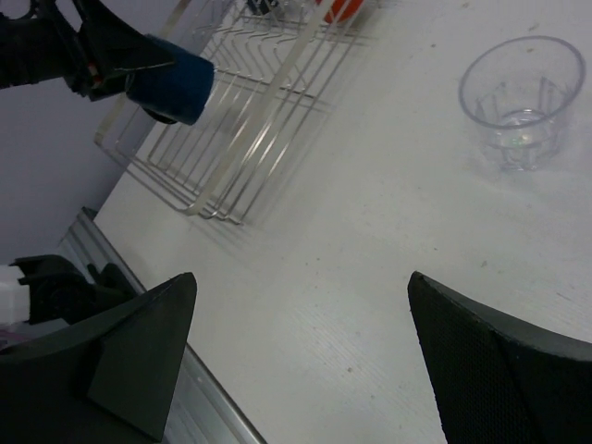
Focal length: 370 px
Query: Need to know how much deeper the rack at pixel 240,139 is than the surface at 544,313. Report lengths in metres.
Result: 0.111
Query: Please tell me the depth of the surface at 296,363 as seen from the camera. Report lengths in metres.
Result: 0.385
Query: What's the distance to the held blue cup at pixel 171,88 from the camera position? Report lengths in metres.
Result: 0.443
Query: How far is the rack at pixel 240,139 located from the held blue cup at pixel 171,88? Report lengths in metres.
Result: 0.126
Query: Work out how far the surface at 495,43 is from the surface at 137,79. Report lengths in metres.
Result: 0.405
Query: Depth to the surface at 141,76, please. Report lengths in metres.
Result: 0.424
Query: Looking at this photo, what's the depth of the surface at 495,43? Report lengths in metres.
Result: 0.389
